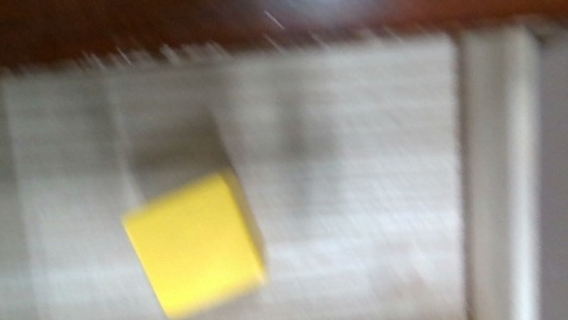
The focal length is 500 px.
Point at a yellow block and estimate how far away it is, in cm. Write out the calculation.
Pixel: (194, 240)
Edges: (144, 270), (251, 223)
Apparent size = sqrt((251 - 144)^2 + (270 - 223)^2) = 117 px
Physical size: about 5.2 cm
Distance from the camera = focal length * physical size / apparent size = 500 * 5.2 / 117 = 22.2 cm
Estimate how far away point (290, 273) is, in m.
0.28
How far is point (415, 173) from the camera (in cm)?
27.1
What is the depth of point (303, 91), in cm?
26.3
